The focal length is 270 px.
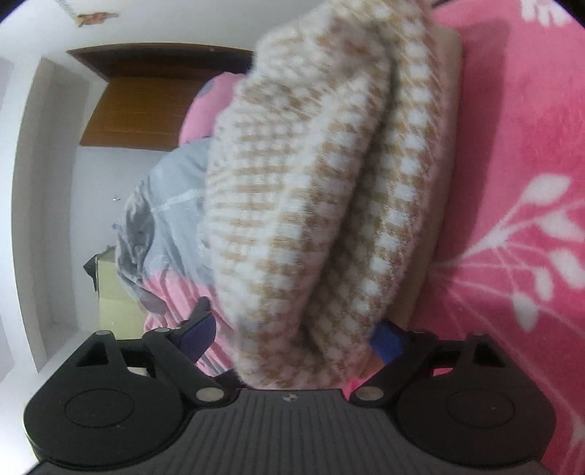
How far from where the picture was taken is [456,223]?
0.12m

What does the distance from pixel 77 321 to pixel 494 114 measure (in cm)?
336.2

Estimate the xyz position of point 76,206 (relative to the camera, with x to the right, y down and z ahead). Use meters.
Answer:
(-1.963, -0.430, 1.943)

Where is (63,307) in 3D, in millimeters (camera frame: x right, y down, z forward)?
(-2452, 592, 2194)

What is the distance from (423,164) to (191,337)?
4.58 inches

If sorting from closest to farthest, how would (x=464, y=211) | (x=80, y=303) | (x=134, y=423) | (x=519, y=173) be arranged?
(x=134, y=423) → (x=519, y=173) → (x=464, y=211) → (x=80, y=303)

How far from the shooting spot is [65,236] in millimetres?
1992

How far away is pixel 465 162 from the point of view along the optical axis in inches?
4.59

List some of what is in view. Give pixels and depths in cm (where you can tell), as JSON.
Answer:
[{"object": "beige garment", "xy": [452, 73]}, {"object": "pale green cabinet", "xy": [113, 296], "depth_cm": 193.2}, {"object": "floral pink blanket", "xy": [512, 219], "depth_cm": 9.0}, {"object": "brown door", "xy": [146, 110], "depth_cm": 175.8}, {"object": "sweater", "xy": [311, 183]}]

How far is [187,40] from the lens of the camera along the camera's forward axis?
1175 millimetres

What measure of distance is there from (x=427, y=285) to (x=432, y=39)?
0.13m

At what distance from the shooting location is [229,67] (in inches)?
68.88

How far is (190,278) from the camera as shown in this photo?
0.46m

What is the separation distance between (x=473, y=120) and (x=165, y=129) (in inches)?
86.30

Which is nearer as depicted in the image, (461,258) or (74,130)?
(461,258)

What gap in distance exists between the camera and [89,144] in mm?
1598

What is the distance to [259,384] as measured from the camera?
0.418 ft
